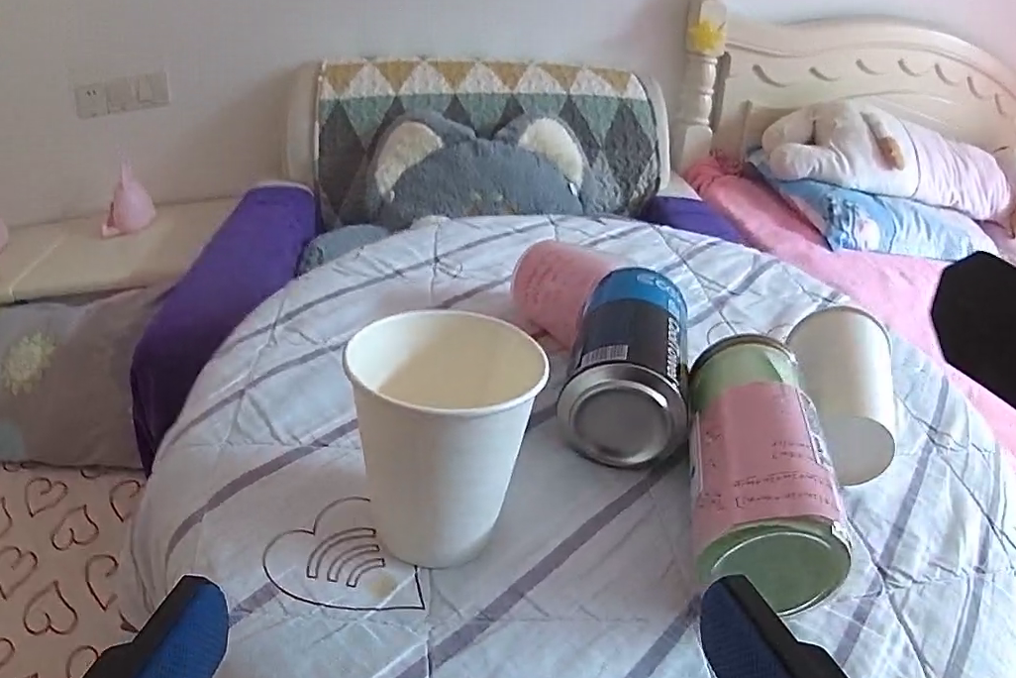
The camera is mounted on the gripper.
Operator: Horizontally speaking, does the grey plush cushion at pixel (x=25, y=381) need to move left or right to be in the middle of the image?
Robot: Right.
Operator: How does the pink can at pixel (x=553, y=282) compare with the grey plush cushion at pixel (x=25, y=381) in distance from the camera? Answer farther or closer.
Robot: Closer.
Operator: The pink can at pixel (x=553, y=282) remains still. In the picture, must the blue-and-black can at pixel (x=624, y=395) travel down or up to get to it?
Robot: Up.
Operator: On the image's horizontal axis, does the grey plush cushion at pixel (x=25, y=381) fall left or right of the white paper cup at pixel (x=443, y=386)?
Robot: Left.
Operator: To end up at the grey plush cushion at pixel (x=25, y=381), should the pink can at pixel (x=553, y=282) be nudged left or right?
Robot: Left.
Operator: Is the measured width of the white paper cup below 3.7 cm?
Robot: No.
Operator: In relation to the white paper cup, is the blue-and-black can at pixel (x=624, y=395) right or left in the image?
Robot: Right.
